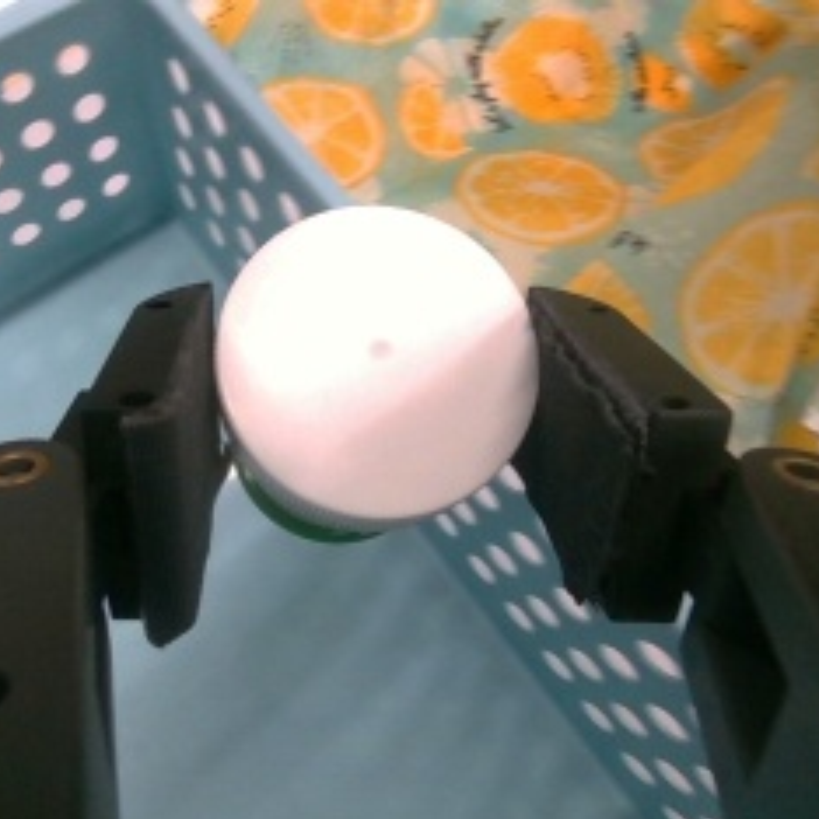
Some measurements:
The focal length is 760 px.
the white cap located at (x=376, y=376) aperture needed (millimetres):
37
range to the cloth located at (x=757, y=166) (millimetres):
176
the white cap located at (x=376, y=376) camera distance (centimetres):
8.4
